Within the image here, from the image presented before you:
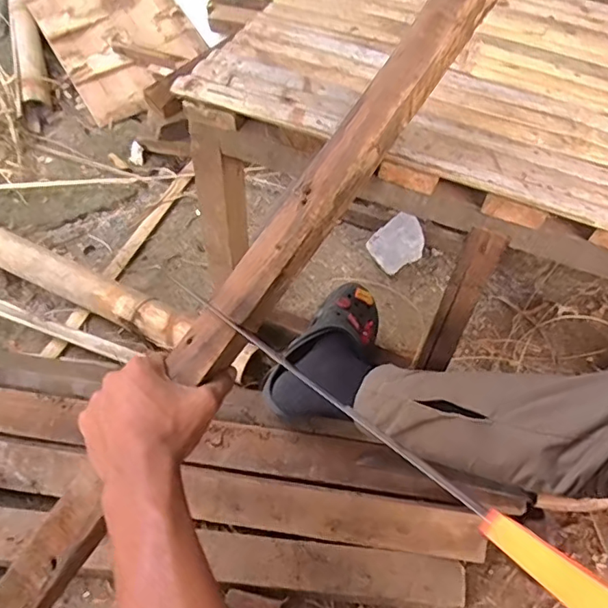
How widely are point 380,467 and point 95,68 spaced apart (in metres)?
1.175

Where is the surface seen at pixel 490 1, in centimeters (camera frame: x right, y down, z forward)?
(16.9, -27.1, 49.1)

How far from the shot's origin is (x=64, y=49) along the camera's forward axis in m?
1.375

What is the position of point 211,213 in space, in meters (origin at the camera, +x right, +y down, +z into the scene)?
(-0.112, -0.110, 0.668)

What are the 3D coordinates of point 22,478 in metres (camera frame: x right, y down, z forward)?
(-0.359, 0.224, 0.695)

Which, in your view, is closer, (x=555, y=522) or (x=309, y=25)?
(x=309, y=25)

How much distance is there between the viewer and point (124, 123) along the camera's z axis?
1.260 meters

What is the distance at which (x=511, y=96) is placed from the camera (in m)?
0.583

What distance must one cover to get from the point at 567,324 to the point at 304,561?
0.638 metres

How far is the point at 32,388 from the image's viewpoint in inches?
30.07

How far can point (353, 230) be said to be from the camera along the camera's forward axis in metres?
1.083

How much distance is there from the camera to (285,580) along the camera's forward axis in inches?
25.03

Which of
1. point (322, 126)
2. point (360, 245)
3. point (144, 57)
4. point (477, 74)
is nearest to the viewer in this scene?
point (322, 126)

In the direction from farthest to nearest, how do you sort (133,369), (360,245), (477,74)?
(360,245), (477,74), (133,369)

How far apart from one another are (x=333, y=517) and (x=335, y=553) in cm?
4.3

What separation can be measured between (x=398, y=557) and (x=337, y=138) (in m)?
0.509

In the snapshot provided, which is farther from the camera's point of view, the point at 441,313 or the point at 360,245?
the point at 360,245

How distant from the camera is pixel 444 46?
0.464 metres

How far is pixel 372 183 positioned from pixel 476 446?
294 millimetres

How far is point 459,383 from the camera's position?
60.9 centimetres

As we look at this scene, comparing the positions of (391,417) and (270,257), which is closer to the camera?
(270,257)

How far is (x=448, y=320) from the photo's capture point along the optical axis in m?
0.640

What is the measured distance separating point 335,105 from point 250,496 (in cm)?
47.5
